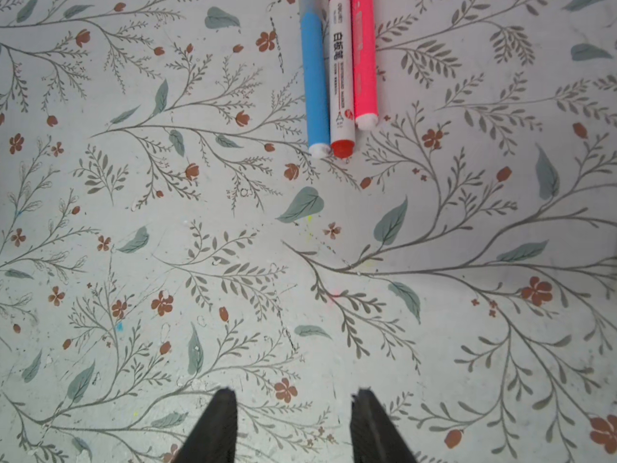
Prompt: fingertips short of the white pen seen at (341,68) after moving the gripper 8.2 centimeters forward? (yes/no)
Response: Yes

Prompt: Should the gripper go down or up in the frame to narrow its gap to the white pen seen at (341,68)?
Response: Up

Prompt: Does the white pen seen at (341,68) show up to the left of the hand in the frame? (yes/no)
Response: No

